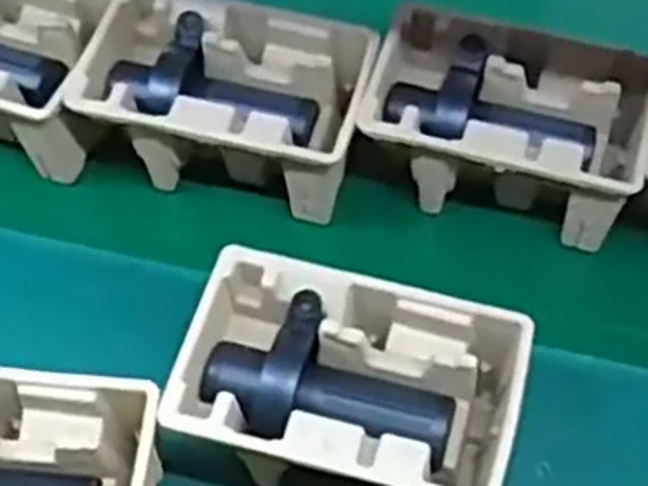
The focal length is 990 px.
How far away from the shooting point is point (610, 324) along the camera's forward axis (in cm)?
89.8

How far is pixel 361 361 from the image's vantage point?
2.270ft

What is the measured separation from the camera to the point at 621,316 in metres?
0.892

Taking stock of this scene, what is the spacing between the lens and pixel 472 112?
0.801m

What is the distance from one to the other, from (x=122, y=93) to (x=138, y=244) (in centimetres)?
16.4

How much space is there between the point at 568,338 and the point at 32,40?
21.17 inches

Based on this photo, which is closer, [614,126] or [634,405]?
[634,405]

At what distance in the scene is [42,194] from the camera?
0.909 meters

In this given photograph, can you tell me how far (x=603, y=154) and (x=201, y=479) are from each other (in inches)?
16.79

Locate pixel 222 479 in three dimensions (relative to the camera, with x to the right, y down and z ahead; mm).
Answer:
(-74, 173, 718)

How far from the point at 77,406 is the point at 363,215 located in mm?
321

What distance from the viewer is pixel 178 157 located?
0.837m

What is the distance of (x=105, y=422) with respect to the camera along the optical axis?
66.2cm

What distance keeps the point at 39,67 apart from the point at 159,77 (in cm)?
11.4

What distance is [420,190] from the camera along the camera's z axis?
32.84 inches

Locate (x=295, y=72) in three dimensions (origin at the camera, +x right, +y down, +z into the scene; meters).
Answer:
(-0.023, -0.139, 0.830)

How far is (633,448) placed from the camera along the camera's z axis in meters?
0.744

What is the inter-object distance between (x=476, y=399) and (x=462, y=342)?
64mm

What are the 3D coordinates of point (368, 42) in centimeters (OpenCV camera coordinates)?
(3.7, -16.4, 83.4)
